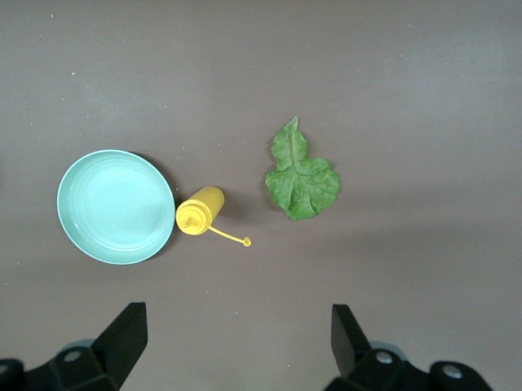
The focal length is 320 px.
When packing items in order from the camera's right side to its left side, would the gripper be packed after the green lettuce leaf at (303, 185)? Yes
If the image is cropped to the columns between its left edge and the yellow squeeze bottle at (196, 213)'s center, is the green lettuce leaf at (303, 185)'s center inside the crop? No
